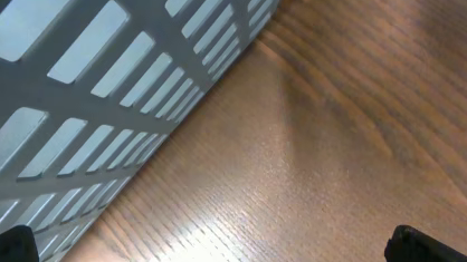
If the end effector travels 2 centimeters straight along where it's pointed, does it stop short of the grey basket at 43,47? no
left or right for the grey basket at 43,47 left
